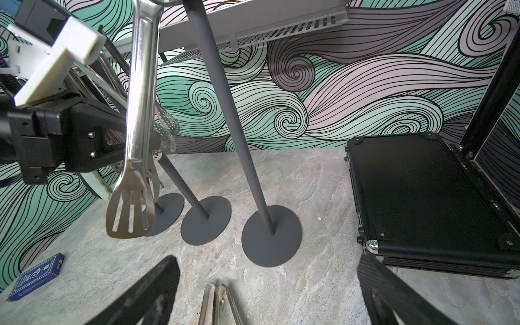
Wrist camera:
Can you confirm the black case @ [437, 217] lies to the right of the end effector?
yep
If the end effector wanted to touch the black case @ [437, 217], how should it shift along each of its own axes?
0.299 m to the right; 0.136 m down; 0.183 m forward
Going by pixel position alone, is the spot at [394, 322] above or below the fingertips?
below
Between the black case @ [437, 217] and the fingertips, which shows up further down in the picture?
the fingertips
